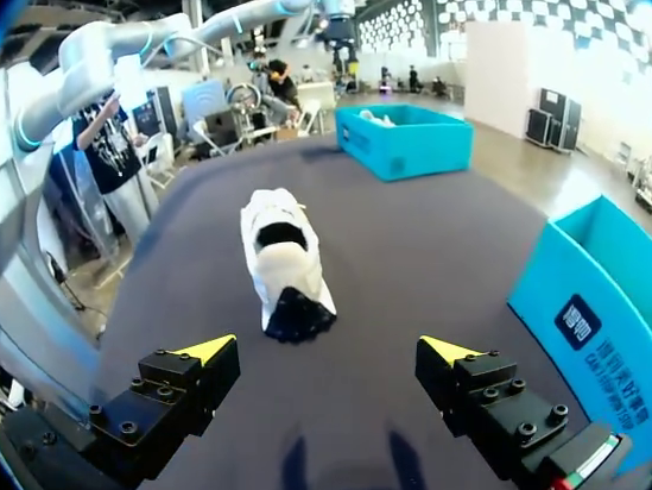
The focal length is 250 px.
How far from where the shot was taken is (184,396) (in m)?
0.061

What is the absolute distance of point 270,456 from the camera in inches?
6.91

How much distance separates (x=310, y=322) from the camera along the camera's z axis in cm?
27.7

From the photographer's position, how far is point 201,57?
4.235 metres

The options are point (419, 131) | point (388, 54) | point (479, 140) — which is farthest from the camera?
point (388, 54)

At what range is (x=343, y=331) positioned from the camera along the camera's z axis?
291 millimetres

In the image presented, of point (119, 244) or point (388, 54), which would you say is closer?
point (119, 244)

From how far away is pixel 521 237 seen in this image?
1.266ft

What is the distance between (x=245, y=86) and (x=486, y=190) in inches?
132.96

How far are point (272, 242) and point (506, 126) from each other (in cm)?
604.6

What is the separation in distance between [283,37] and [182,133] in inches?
178.49

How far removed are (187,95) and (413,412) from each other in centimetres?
370.4

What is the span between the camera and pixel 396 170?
0.582 m

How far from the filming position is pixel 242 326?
0.308 m

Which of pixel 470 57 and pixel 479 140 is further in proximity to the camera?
pixel 470 57

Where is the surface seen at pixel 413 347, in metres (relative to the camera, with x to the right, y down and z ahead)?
(0.102, 0.119, 0.261)

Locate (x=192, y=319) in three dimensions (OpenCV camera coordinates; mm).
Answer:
(-197, 109, 320)

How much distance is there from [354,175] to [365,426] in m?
0.575

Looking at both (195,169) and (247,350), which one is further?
(195,169)

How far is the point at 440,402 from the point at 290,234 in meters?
0.253

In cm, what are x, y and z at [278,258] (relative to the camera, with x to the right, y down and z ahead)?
(-4.5, 1.3, 23.6)

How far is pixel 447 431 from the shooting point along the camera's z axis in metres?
0.176

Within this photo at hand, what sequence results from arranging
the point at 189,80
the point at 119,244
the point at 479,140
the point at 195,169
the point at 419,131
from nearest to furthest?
the point at 419,131 → the point at 195,169 → the point at 119,244 → the point at 479,140 → the point at 189,80
